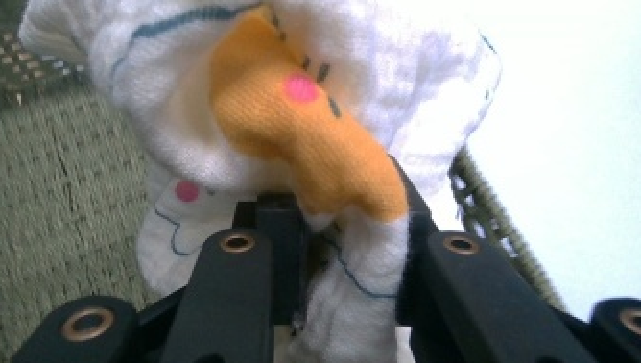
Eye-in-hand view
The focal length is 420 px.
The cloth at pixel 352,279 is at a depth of 9cm.
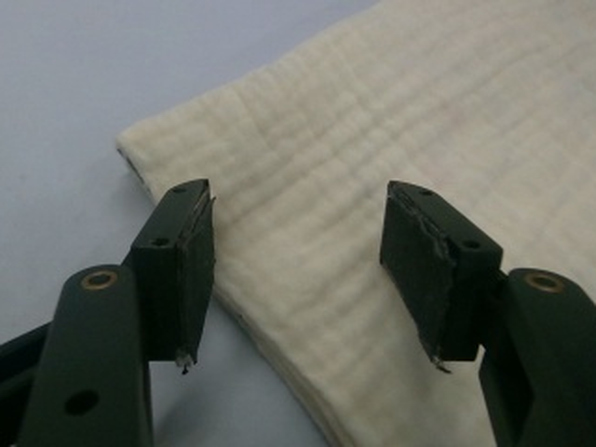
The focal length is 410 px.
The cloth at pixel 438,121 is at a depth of 15cm.
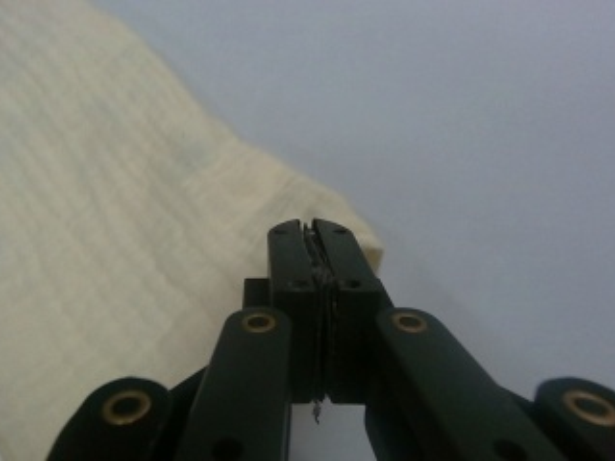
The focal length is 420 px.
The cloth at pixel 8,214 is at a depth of 16cm.
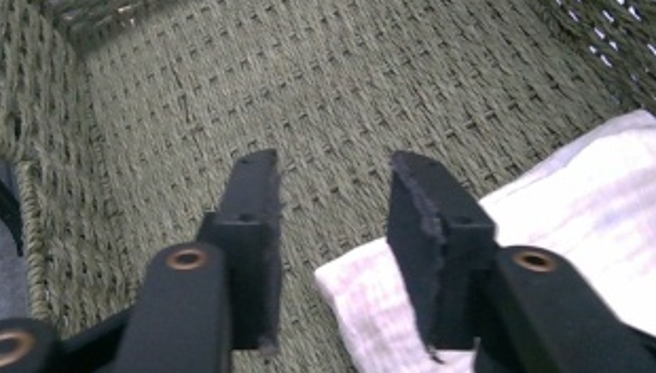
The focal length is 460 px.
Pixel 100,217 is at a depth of 23cm.
